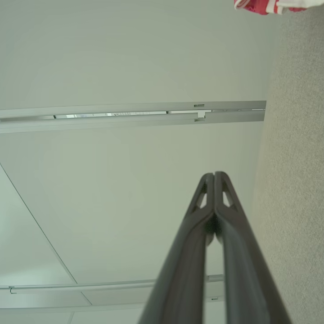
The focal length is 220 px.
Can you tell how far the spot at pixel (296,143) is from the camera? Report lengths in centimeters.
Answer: 25.2 centimeters
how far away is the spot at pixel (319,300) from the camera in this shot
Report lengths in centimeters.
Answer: 20.9 centimeters
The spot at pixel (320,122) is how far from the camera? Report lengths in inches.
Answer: 7.7 inches
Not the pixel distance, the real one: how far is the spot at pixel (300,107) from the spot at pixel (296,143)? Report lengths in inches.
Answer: 1.8 inches
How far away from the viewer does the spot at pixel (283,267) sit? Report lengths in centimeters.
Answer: 30.9 centimeters
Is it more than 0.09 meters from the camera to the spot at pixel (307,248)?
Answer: Yes
